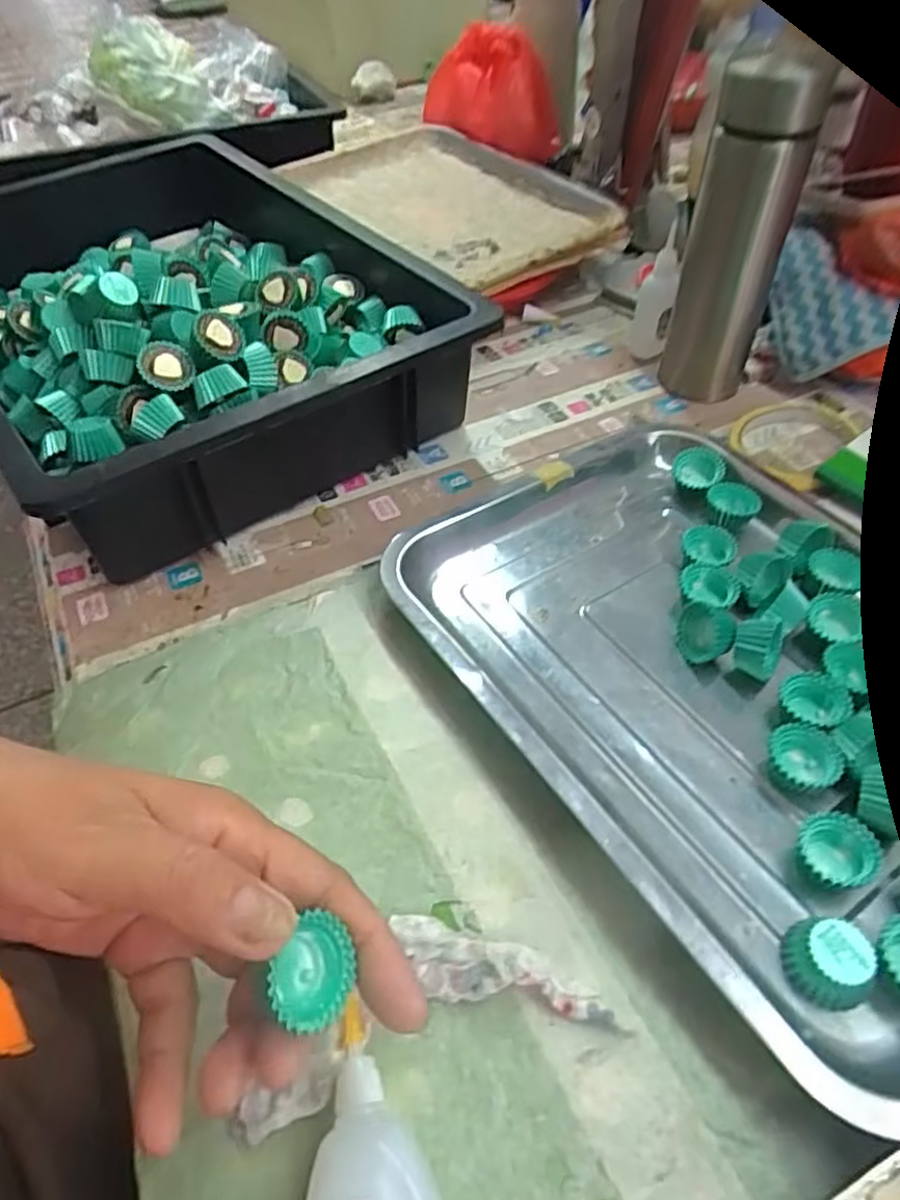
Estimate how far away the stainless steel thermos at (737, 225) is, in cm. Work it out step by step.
Edges: (790, 48), (694, 403)
Real size across the line of sight ≈ 24.9 cm
Size in the image = sqrt((790 - 694)^2 + (403 - 48)^2) = 368 px
Focal length ≈ 710 px
Distance from the camera = focal length * real size / size in the image = 710 * 24.9 / 368 = 48.0 cm
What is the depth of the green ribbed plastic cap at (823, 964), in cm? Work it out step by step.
Edges: (781, 963), (879, 963)
Real size across the line of sight ≈ 3.8 cm
Size in the image = 879 - 781 = 98 px
Distance from the camera = focal length * real size / size in the image = 710 * 3.8 / 98 = 27.5 cm
